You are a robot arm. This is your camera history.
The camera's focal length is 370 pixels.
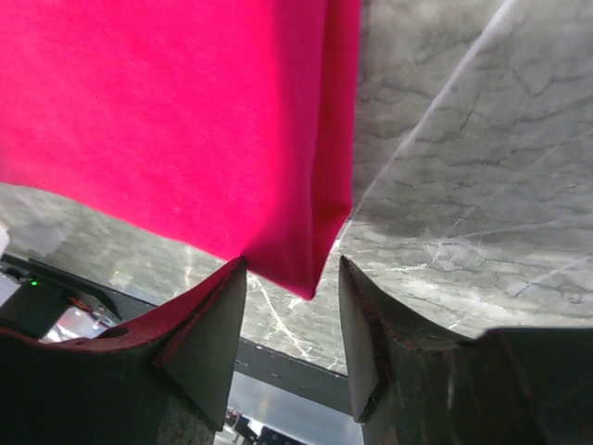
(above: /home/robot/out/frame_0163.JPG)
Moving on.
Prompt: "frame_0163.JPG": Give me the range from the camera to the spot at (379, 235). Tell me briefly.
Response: 15.7 centimetres.

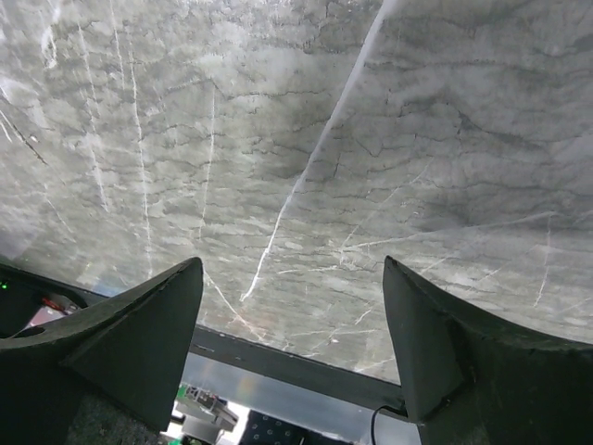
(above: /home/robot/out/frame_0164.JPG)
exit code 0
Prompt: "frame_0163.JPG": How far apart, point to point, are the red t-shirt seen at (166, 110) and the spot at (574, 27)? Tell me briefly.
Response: Roughly 12.6 centimetres.

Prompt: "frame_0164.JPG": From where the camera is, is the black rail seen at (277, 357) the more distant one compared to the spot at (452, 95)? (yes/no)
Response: yes

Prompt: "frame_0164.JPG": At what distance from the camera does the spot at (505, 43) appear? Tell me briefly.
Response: Approximately 9.0 centimetres.

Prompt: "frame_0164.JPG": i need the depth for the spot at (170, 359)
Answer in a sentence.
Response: The camera is 11.5 centimetres from the spot at (170, 359).

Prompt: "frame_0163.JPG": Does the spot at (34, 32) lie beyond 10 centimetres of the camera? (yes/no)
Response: yes

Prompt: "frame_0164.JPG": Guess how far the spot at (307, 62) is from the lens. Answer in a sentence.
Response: I'd estimate 11.1 centimetres.

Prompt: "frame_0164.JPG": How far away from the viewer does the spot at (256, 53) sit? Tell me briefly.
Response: Somewhere near 11.3 centimetres.

